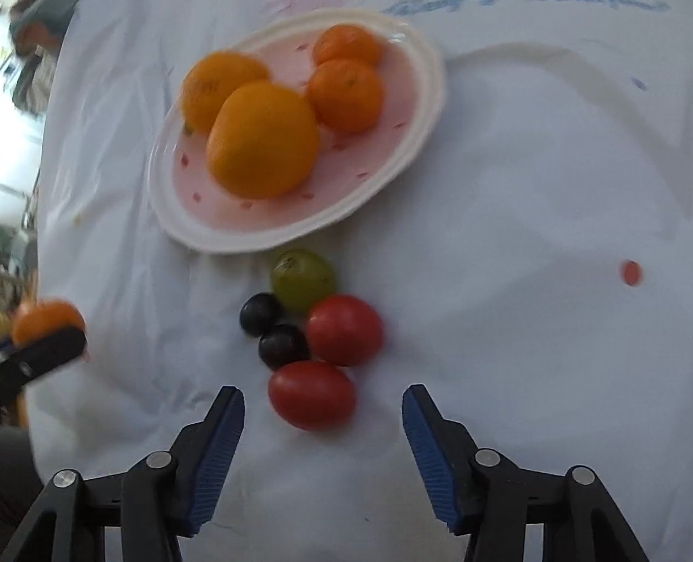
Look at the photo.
Which one is closer to the lens, the spot at (261, 225) or the spot at (387, 416), in this image? Answer in a sentence.

In the comparison between the spot at (261, 225) and the spot at (387, 416), the closer to the camera is the spot at (387, 416).

Verify: the spot at (338, 480) has smaller depth from the camera than the spot at (414, 550). Yes or no?

No

what is distance of the spot at (508, 456) to the camera
Answer in a sentence.

The range from the camera to the spot at (508, 456) is 10.8 centimeters.

Straight-line distance, the spot at (387, 416) to the spot at (578, 93)? Answer in a sentence.

From the spot at (387, 416) to the spot at (578, 93) it is 19.6 centimeters.

Please determine how far apart the spot at (414, 550) and the spot at (261, 225) are. Answer in a sentence.

As the crow flies, the spot at (414, 550) to the spot at (261, 225) is 17.3 centimeters.

Checking: how far is the spot at (578, 93) from my camera right now? Answer in a sentence.

Looking through the camera, the spot at (578, 93) is about 13.6 centimeters away.

I'm wondering how far the spot at (508, 456) is from the spot at (334, 335). Answer in a sentence.

The vector from the spot at (334, 335) to the spot at (508, 456) has a length of 8.6 centimeters.

